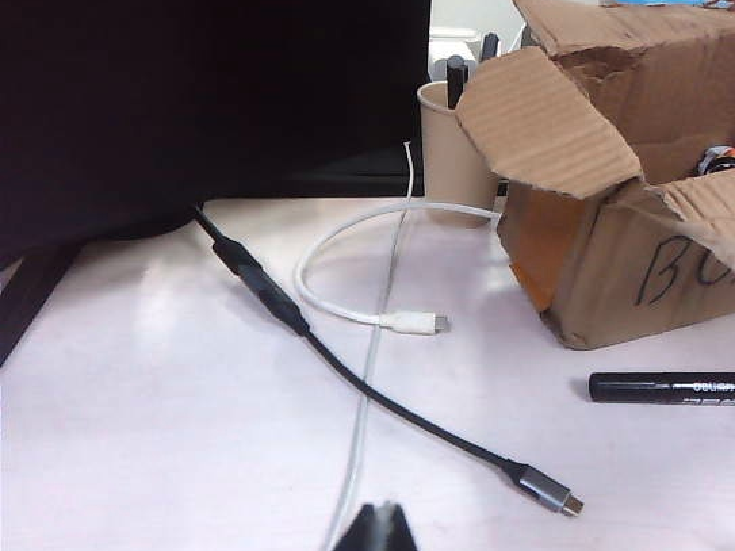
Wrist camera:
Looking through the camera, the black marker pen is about 32.0 cm away.
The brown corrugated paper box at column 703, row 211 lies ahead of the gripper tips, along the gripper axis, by 16.4 cm.
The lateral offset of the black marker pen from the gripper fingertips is 15.1 cm right.
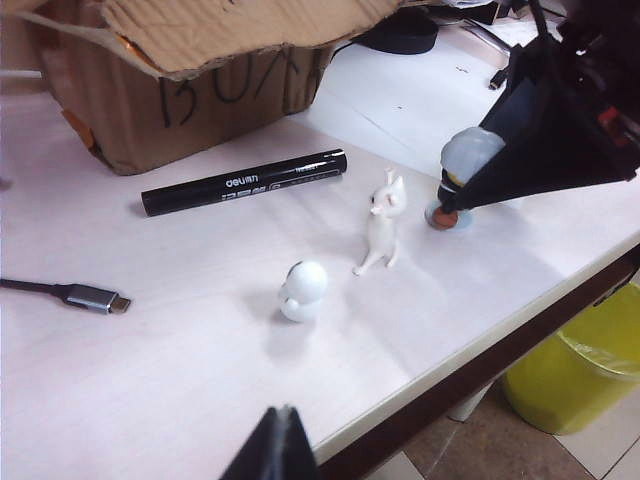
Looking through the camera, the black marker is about 29.7 cm away.
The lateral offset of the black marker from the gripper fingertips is 4.7 cm left.
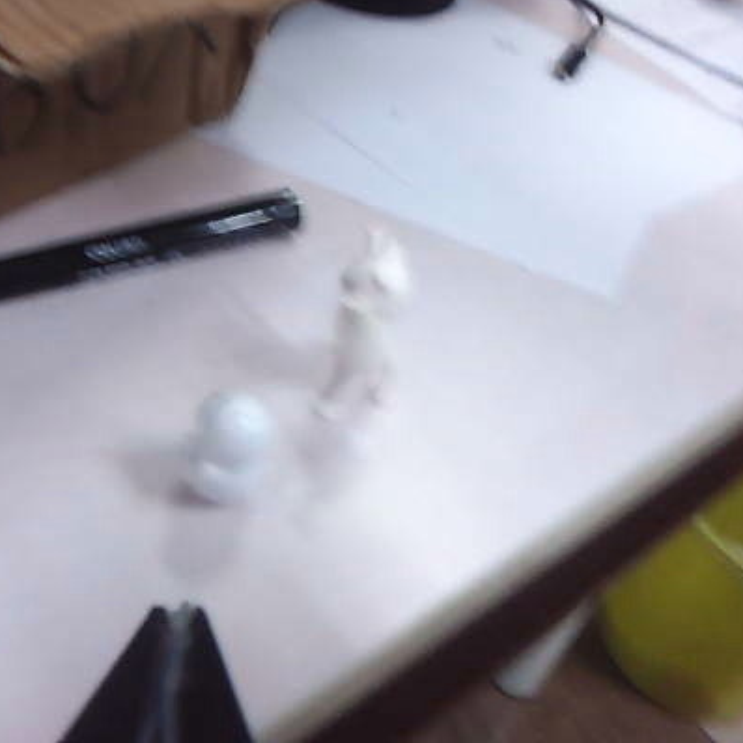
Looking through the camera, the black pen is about 31.2 cm away.
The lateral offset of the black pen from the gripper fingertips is 4.5 cm left.
